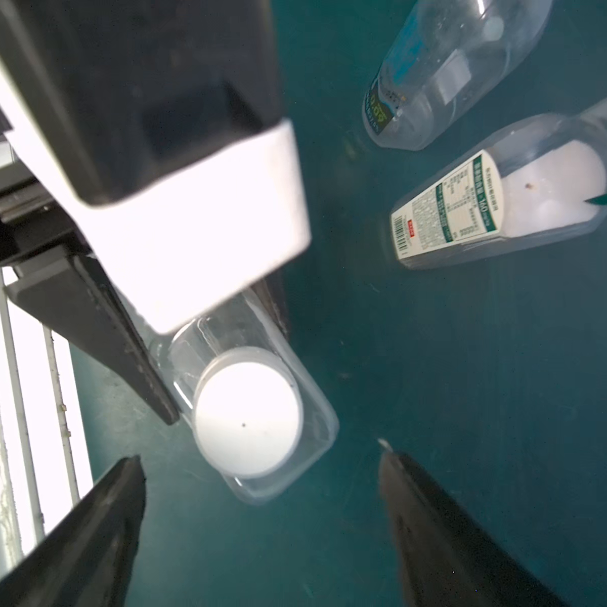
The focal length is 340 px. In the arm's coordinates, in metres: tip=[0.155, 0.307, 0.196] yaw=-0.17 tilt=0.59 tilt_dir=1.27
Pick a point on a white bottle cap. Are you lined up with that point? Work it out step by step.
White bottle cap: at (248, 412)
Where the gripper would land: (255, 457)
Error right in the image ≈ -0.002 m
Error up in the image ≈ 0.014 m
Image right, in the arm's axes = (cos(yaw), sin(yaw)) = (cos(-0.17), sin(-0.17)) = (0.986, -0.169)
Image up, in the arm's axes = (-sin(yaw), cos(yaw)) = (0.169, 0.986)
Move = error right · image right + error up · image up = -0.002 · (0.986, -0.169) + 0.014 · (0.169, 0.986) = (0.000, 0.014) m
Goal = tip + move = (0.155, 0.307) + (0.000, 0.014) = (0.155, 0.321) m
Length of the move = √(0.000² + 0.014²) = 0.014 m
Lined up (within 0.02 m)? 0.014 < 0.02, so yes
